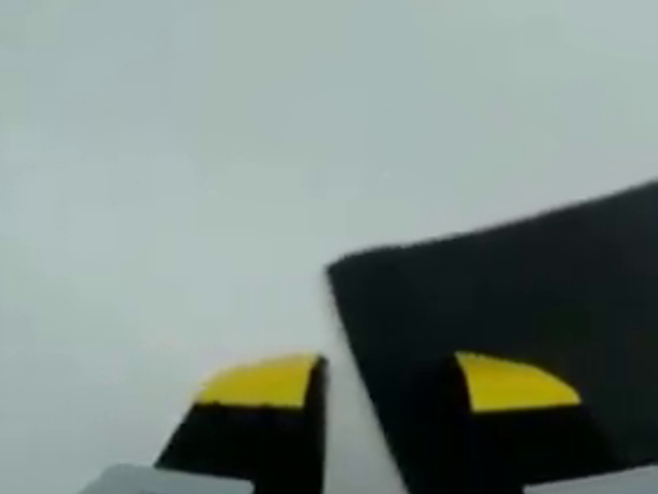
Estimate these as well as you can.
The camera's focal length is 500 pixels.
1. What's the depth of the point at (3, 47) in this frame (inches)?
7.3
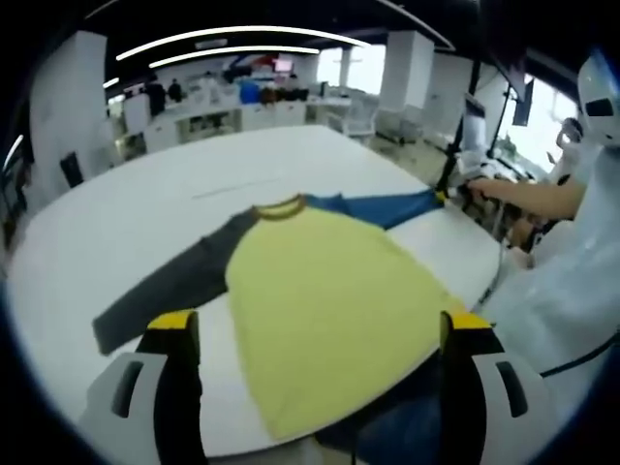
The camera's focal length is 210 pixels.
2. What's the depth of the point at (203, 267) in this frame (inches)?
12.9
